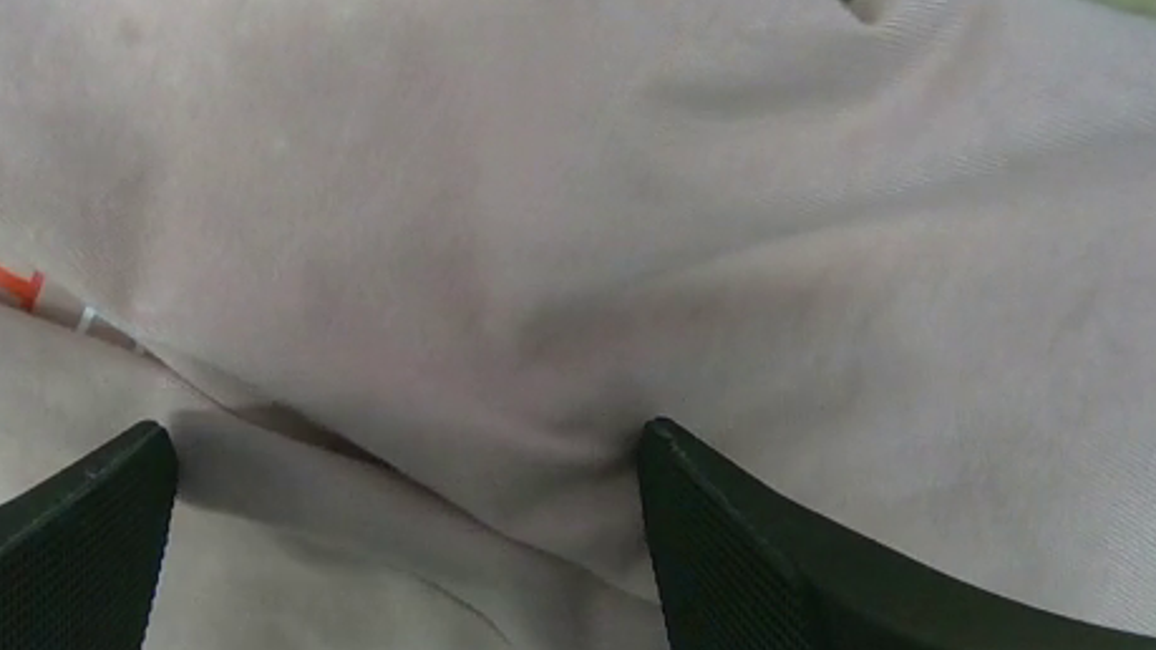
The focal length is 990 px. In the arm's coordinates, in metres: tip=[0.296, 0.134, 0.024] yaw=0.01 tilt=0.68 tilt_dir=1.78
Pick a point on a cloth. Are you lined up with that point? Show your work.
Cloth: at (295, 23)
Going straight down, the gripper lands at: (401, 440)
Offset right in the picture ≈ -0.015 m
Offset up in the picture ≈ 0.061 m
Picture right, in the arm's axes = (cos(yaw), sin(yaw)) = (cos(0.01), sin(0.01)) = (1.000, 0.010)
Picture up, in the arm's axes = (-sin(yaw), cos(yaw)) = (-0.010, 1.000)
Move = offset right × picture right + offset up × picture up = -0.015 × (1.000, 0.010) + 0.061 × (-0.010, 1.000) = (-0.016, 0.061) m
Target = tip + move = (0.296, 0.134) + (-0.016, 0.061) = (0.280, 0.195) m
Distance to move = √((-0.016)² + 0.061²) = 0.063 m
Lined up (within 0.02 m)? 0.063 ≥ 0.02, so no
